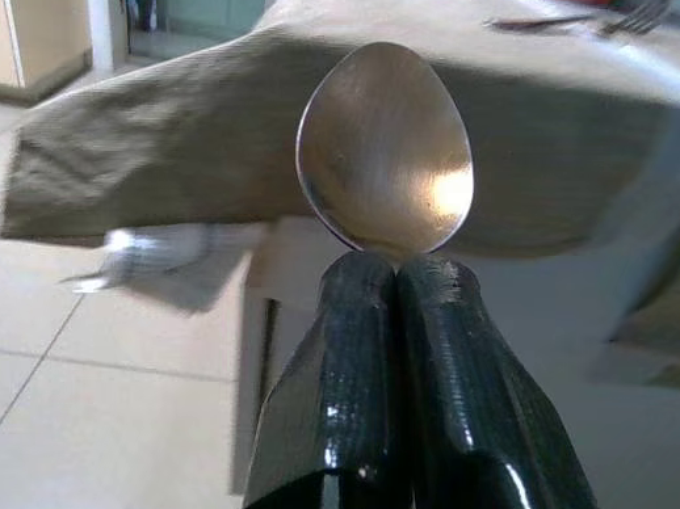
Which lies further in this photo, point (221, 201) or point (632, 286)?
point (632, 286)

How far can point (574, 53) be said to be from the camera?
0.895ft

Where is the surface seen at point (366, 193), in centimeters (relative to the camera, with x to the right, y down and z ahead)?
(0.7, -1.5, 12.9)

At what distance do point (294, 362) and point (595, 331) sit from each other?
0.990ft

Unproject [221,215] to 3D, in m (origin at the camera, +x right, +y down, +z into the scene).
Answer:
(-0.054, -0.018, 0.246)

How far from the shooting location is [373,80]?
0.137m

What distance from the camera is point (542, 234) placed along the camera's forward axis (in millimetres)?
265

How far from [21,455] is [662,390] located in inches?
33.58

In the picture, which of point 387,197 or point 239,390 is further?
point 239,390

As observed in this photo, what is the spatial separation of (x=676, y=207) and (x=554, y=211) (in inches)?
2.57

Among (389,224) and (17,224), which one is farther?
(17,224)

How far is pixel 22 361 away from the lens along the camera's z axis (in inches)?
36.80

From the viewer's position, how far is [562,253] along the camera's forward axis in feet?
0.924

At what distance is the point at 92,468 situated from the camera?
811 mm

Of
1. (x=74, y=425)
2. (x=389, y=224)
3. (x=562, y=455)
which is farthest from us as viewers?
(x=74, y=425)

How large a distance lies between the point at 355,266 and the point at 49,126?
8.28 inches

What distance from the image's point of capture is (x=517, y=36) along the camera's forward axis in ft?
0.945

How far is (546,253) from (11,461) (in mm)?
850

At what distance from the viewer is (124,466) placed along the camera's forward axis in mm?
819

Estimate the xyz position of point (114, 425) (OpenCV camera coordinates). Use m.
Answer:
(-0.361, 0.275, 0.870)

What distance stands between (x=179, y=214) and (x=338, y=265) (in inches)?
6.40

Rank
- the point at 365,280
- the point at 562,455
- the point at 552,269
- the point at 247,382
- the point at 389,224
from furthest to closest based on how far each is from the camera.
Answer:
the point at 247,382 > the point at 552,269 > the point at 389,224 > the point at 365,280 > the point at 562,455

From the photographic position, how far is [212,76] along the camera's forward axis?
225 mm
